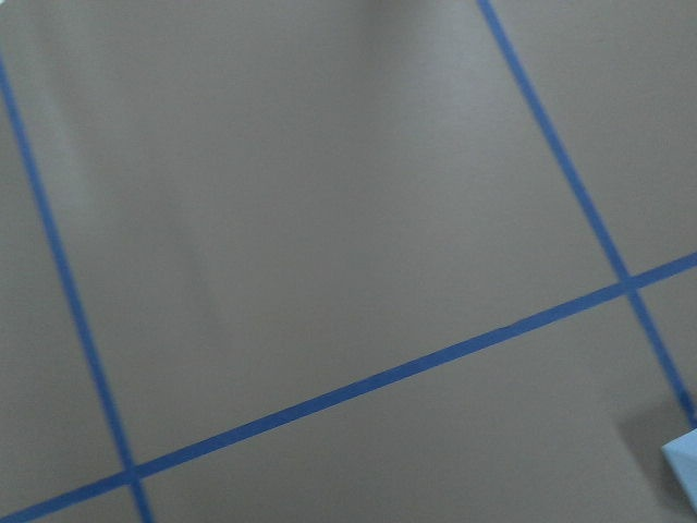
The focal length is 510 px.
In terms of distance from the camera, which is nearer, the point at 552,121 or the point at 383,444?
the point at 383,444

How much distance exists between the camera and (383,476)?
36.9 cm

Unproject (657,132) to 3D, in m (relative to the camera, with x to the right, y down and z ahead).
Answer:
(0.239, -0.102, 0.390)

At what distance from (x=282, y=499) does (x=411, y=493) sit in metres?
0.094

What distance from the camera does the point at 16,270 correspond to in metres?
0.405

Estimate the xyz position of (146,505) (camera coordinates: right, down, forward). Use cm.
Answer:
(-15.0, 18.0, 37.6)

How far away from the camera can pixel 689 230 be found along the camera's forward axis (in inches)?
14.95

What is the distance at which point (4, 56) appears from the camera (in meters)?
0.432

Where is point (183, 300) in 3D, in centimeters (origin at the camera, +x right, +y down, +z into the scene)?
(-12.9, 2.9, 39.5)

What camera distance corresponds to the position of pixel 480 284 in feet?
1.254

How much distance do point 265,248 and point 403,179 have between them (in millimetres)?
122

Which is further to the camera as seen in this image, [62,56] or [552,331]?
[62,56]

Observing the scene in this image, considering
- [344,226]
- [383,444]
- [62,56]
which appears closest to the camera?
[383,444]

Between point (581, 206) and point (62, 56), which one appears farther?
point (62, 56)

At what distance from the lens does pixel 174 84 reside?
42.0 centimetres

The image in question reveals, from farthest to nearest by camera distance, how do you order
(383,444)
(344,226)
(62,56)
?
(62,56), (344,226), (383,444)

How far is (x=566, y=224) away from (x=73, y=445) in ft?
1.348

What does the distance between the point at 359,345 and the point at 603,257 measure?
0.195m

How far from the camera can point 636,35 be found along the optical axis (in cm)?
40.2

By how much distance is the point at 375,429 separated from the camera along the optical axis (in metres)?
0.373

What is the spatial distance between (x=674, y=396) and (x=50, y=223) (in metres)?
0.498

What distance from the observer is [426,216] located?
39.4 cm

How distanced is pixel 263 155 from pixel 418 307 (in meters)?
0.174
